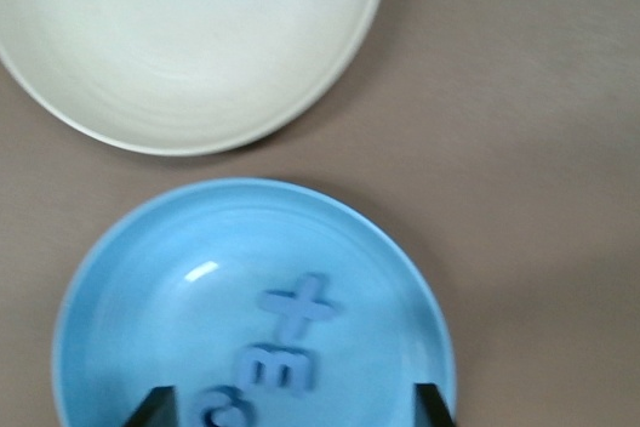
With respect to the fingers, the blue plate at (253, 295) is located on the left.
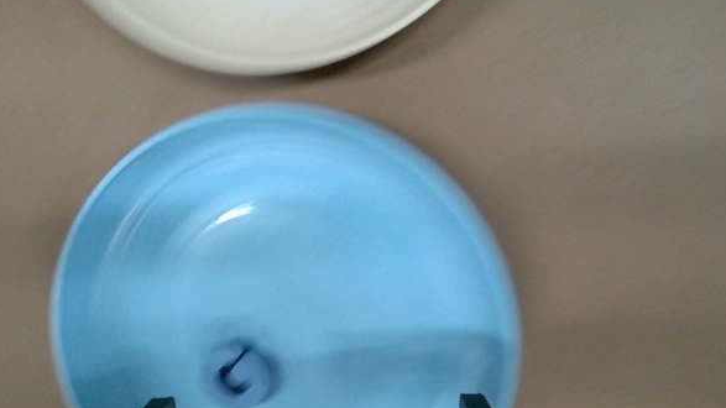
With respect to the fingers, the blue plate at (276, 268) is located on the left.
